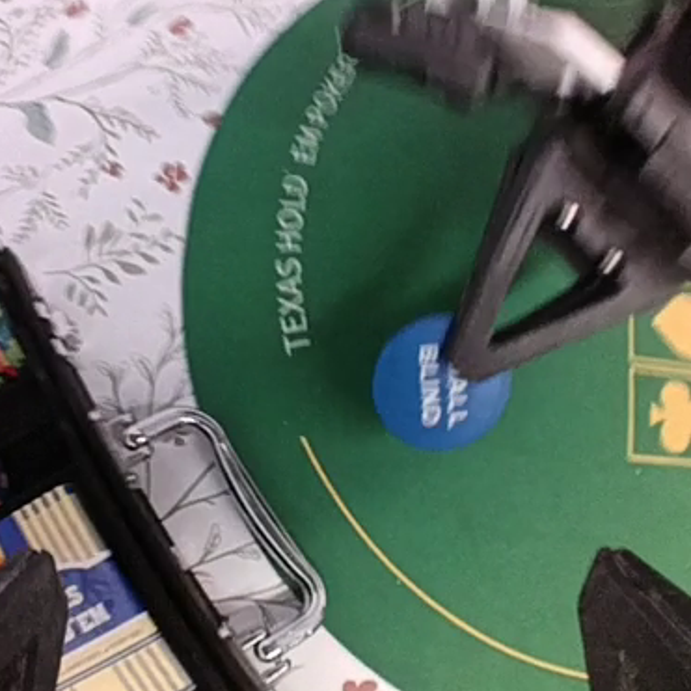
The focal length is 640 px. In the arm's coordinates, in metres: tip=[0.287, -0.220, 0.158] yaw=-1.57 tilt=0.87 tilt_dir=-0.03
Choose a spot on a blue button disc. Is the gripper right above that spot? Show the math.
Blue button disc: at (440, 410)
Spot straight below the gripper: (311, 563)
Gap right in the image ~ 0.044 m
Gap up in the image ~ 0.053 m
Image right, in the arm's axes = (cos(yaw), sin(yaw)) = (cos(-1.57), sin(-1.57)) = (0.001, -1.000)
Image up, in the arm's axes = (-sin(yaw), cos(yaw)) = (1.000, 0.001)
Move = gap right * image right + gap up * image up = 0.044 * (0.001, -1.000) + 0.053 * (1.000, 0.001) = (0.053, -0.044) m
Goal = tip + move = (0.287, -0.220) + (0.053, -0.044) = (0.340, -0.264) m
Length of the move = sqrt(0.053**2 + (-0.044)**2) = 0.069 m
Lined up (within 0.02 m)? 0.069 >= 0.02, so no
